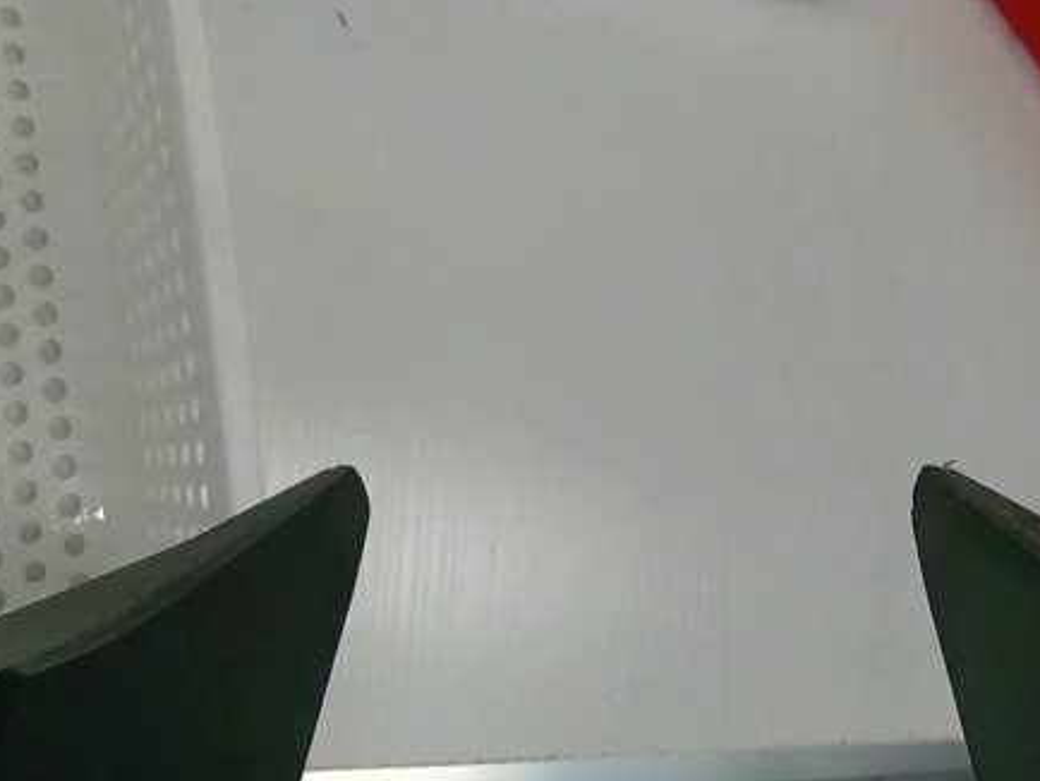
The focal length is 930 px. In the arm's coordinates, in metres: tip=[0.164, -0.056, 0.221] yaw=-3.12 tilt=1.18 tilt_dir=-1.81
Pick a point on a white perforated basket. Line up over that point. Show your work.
White perforated basket: at (61, 422)
Going straight down, the gripper lands at: (291, 548)
Gap right in the image: about -0.072 m
Gap up in the image: about 0.038 m
Image right, in the arm's axes = (cos(yaw), sin(yaw)) = (cos(-3.12), sin(-3.12)) = (-1.000, -0.022)
Image up, in the arm's axes = (-sin(yaw), cos(yaw)) = (0.022, -1.000)
Move = gap right * image right + gap up * image up = -0.072 * (-1.000, -0.022) + 0.038 * (0.022, -1.000) = (0.073, -0.036) m
Target = tip + move = (0.164, -0.056) + (0.073, -0.036) = (0.237, -0.092) m
Distance to move = sqrt(0.073^2 + (-0.036)^2) = 0.081 m
Lined up before the move (within 0.02 m)? 0.081 >= 0.02, so no
